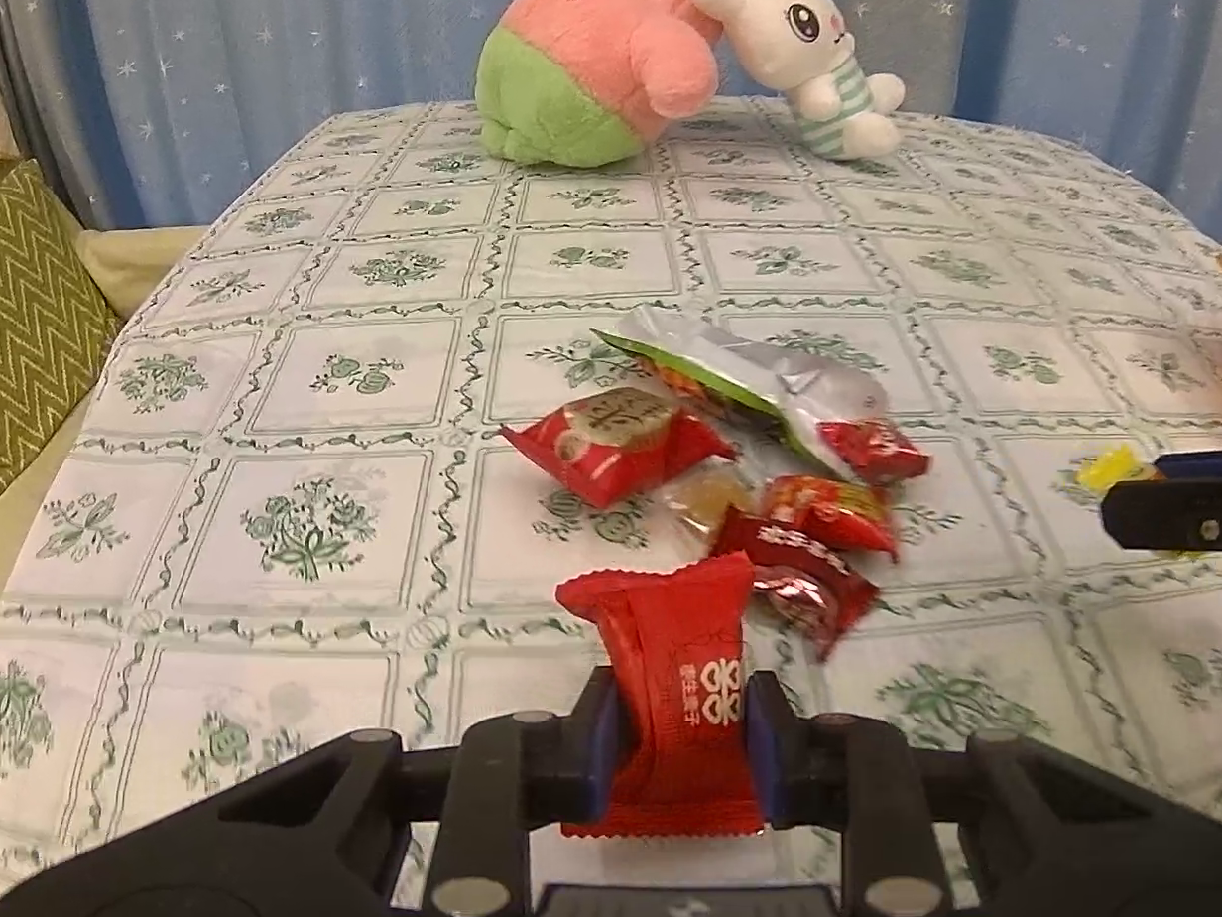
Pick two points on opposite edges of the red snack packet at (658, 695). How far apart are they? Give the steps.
True size ≈ 5.4 cm
Edges: (653, 573), (664, 837)
Apparent size = √((664 - 653)² + (837 - 573)²) = 264 px
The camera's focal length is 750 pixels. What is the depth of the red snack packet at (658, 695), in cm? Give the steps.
Depth = focal length × true size / apparent size = 750 × 5.4 / 264 = 15.3 cm
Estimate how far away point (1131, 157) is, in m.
0.74
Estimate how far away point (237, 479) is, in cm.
24.1
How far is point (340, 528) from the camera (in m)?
0.23
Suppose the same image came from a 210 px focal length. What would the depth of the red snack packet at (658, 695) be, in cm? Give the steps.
Depth = focal length × true size / apparent size = 210 × 5.4 / 264 = 4.3 cm
